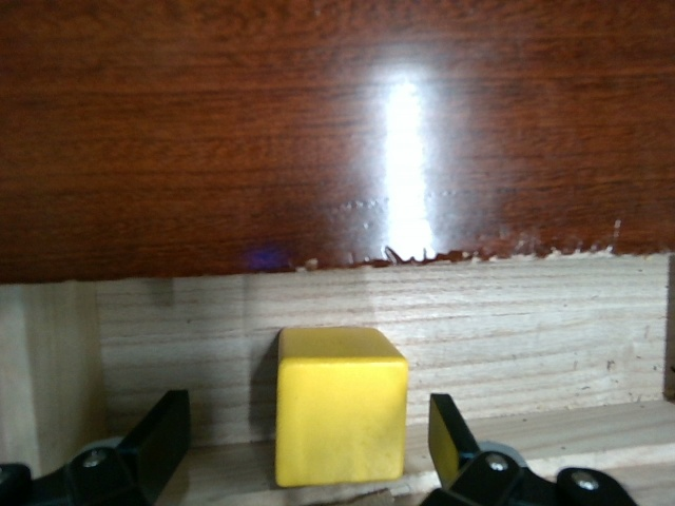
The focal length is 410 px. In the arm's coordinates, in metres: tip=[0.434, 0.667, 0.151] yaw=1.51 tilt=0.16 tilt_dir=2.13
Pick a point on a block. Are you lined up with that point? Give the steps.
Block: pixel (343, 374)
Going straight down, the gripper lands at: (313, 403)
Gap right in the image ≈ 0.010 m
Gap up in the image ≈ 0.016 m
Image right, in the arm's axes = (cos(yaw), sin(yaw)) = (cos(1.51), sin(1.51)) = (0.061, 0.998)
Image up, in the arm's axes = (-sin(yaw), cos(yaw)) = (-0.998, 0.061)
Move = gap right * image right + gap up * image up = 0.010 * (0.061, 0.998) + 0.016 * (-0.998, 0.061) = (-0.015, 0.011) m
Goal = tip + move = (0.434, 0.667) + (-0.015, 0.011) = (0.419, 0.678) m
Distance to move = sqrt((-0.015)^2 + 0.011^2) = 0.019 m
Lined up (within 0.02 m)? 0.019 < 0.02, so yes
